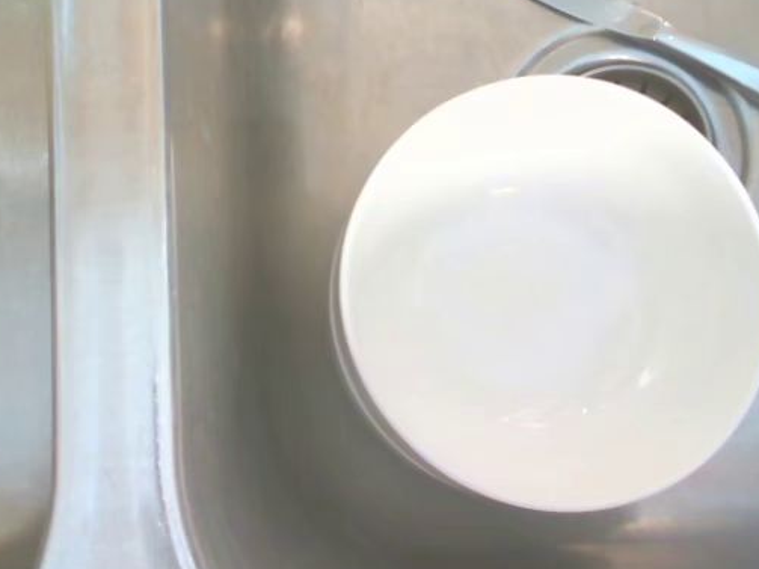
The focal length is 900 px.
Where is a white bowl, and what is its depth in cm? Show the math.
Pixel: (556, 290)
Endpoints: (556, 76), (556, 510)
Span in the image = 510 − 76 = 434 px
True span ≈ 15.4 cm
Distance from the camera = focal length × true span / span in the image = 900 × 15.4 / 434 = 31.9 cm
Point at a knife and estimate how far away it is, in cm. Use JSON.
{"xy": [617, 18], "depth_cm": 43.6}
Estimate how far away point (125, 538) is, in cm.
22.4
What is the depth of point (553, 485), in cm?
32.2
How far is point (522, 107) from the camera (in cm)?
32.5
